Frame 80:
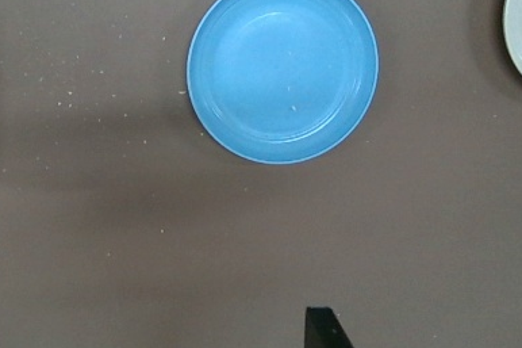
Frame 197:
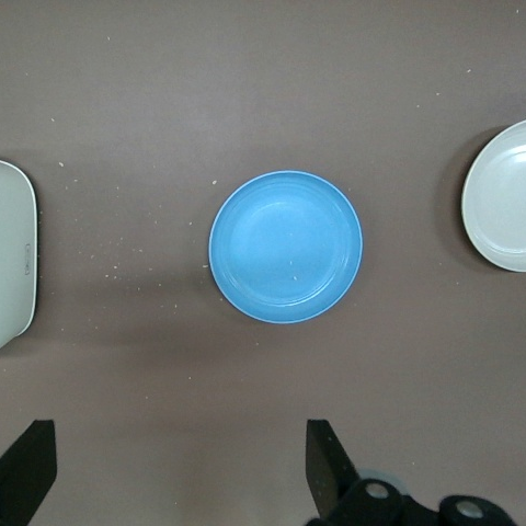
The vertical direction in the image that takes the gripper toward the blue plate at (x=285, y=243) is up.
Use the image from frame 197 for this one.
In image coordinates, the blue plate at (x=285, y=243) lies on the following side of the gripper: right.
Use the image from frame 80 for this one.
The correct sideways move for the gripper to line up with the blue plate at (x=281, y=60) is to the right.
